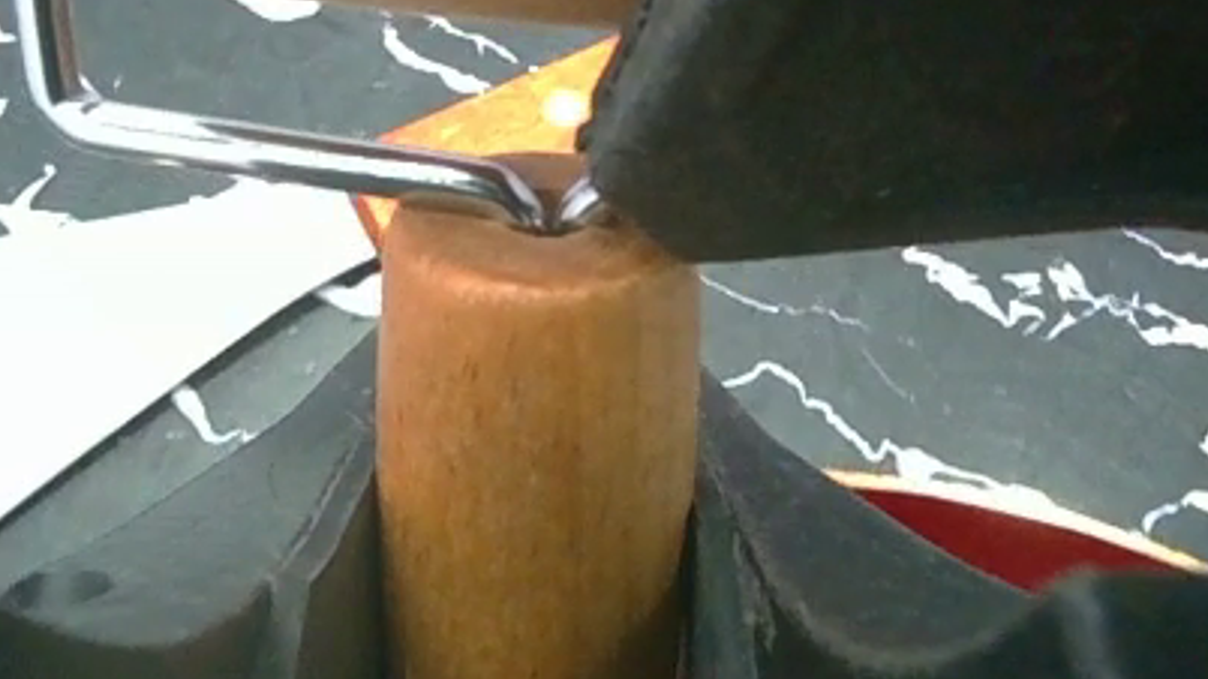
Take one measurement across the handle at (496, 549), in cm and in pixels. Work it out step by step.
Real size ~ 2.1 cm
Edges: (383, 549), (680, 549)
Size in pixels = 680 - 383 = 297 px
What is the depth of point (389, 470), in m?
0.090
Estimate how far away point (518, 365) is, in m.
0.080
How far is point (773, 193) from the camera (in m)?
0.069
